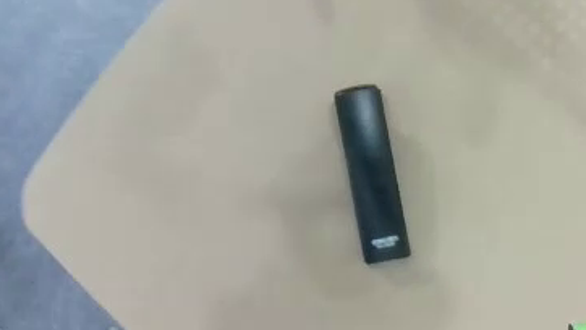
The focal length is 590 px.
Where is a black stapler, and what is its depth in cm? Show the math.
Pixel: (373, 177)
Edge pixels: (355, 85), (387, 260)
Apparent size = √((387 − 355)² + (260 − 85)²) = 178 px
True size ≈ 11.1 cm
Depth = focal length × true size ÷ apparent size = 590 × 11.1 ÷ 178 = 36.8 cm
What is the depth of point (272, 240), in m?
0.408
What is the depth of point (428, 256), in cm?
40.4
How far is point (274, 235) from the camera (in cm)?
40.8
